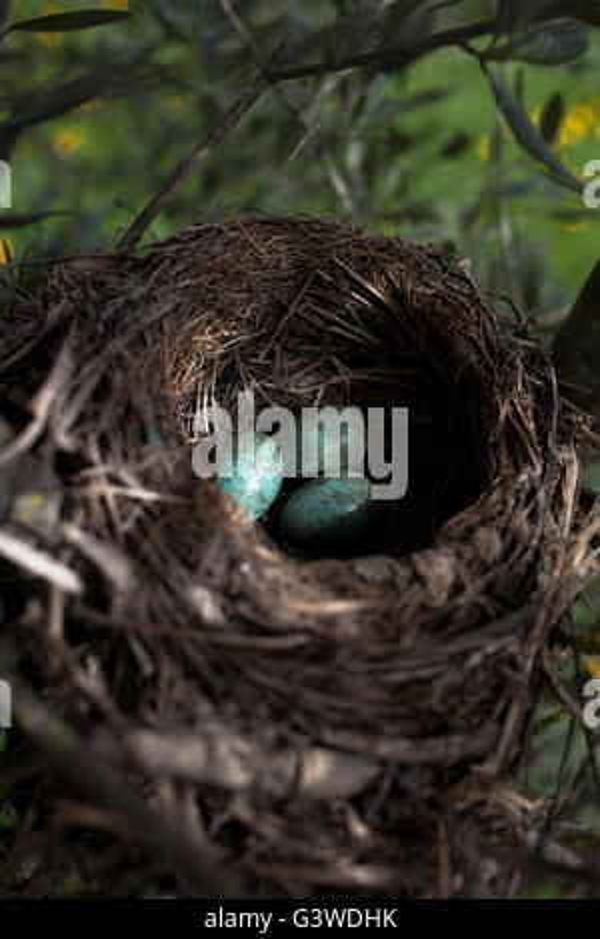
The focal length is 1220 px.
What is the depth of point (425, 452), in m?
0.435
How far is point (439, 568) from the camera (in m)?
0.343
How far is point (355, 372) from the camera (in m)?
0.439
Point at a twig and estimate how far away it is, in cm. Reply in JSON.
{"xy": [197, 158], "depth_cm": 40.0}
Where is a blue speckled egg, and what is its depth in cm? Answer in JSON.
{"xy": [331, 516], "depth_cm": 41.0}
